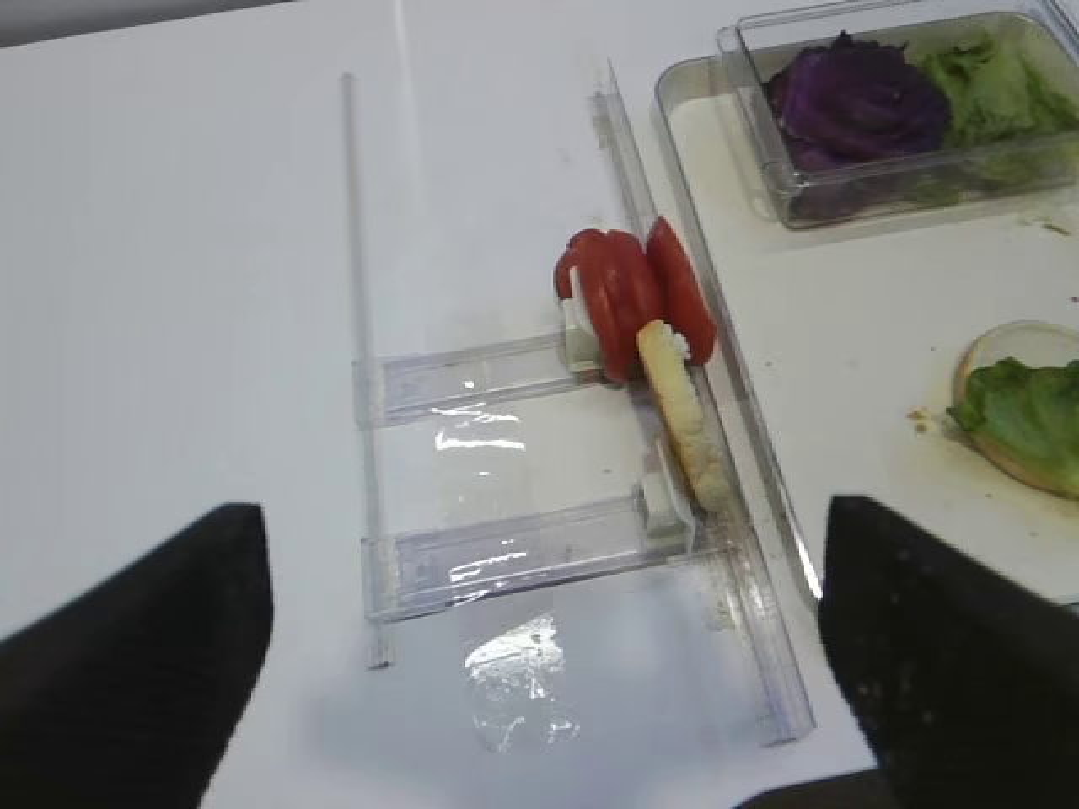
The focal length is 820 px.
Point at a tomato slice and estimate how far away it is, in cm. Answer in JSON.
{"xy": [687, 312], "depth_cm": 39.0}
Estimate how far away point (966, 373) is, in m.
0.408
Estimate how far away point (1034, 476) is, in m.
0.383
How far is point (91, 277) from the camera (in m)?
0.499
